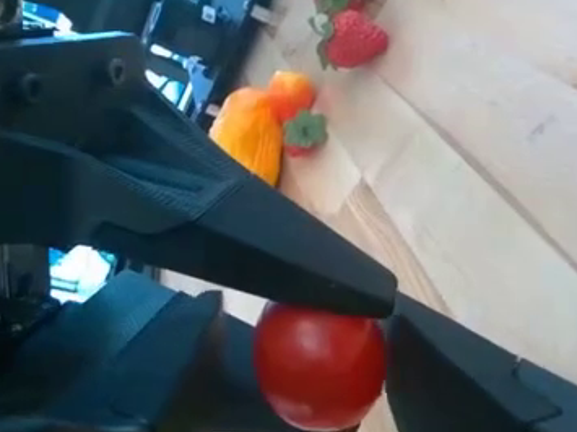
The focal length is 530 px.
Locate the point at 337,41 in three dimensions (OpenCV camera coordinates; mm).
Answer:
(27, -98, 297)

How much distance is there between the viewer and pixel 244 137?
0.357 metres

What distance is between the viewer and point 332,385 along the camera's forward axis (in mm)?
87

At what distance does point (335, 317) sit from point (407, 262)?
15.0 centimetres

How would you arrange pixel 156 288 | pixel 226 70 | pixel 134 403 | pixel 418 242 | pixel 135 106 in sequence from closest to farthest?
pixel 134 403 < pixel 135 106 < pixel 156 288 < pixel 418 242 < pixel 226 70

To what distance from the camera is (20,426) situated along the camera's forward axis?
0.033 metres

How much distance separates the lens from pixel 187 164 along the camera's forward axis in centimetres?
10.4

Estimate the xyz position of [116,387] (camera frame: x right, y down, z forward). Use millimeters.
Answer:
(-21, 21, 63)

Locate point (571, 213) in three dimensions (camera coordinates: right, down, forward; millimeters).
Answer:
(90, -1, 172)

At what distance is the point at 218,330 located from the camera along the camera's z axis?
0.089 meters

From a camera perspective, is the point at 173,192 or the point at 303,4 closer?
the point at 173,192

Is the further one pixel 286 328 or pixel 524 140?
pixel 524 140

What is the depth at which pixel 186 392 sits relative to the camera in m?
0.069

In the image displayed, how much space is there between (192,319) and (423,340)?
3.8 cm

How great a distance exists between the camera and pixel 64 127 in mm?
93

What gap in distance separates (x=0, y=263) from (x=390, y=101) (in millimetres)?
215

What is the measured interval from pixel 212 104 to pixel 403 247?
0.358 meters

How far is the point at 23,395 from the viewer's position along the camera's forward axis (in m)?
0.102

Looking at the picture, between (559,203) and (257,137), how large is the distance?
8.59 inches

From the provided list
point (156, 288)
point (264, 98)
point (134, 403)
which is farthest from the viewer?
point (264, 98)

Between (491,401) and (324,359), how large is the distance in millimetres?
29

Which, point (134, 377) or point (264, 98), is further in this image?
point (264, 98)

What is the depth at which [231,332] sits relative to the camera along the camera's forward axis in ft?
0.387
